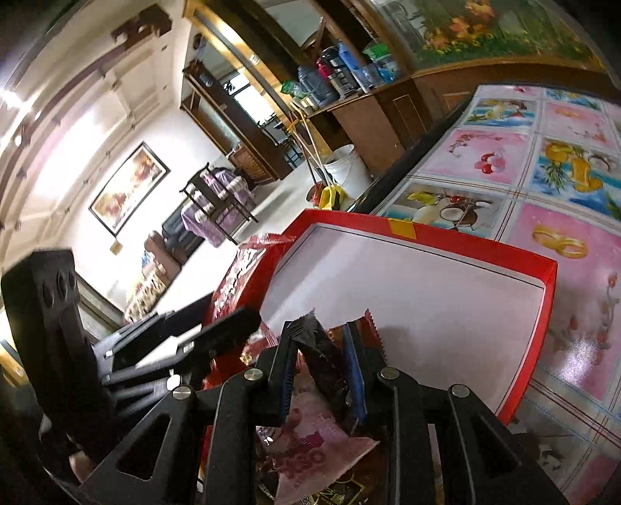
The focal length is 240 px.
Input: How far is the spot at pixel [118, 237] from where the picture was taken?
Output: 3438mm
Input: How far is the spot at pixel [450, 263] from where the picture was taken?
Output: 157mm
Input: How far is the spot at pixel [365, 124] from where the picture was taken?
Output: 1304mm
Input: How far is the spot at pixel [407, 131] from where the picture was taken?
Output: 1185mm
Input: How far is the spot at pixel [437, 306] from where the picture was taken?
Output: 146mm
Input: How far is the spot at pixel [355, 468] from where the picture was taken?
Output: 84mm
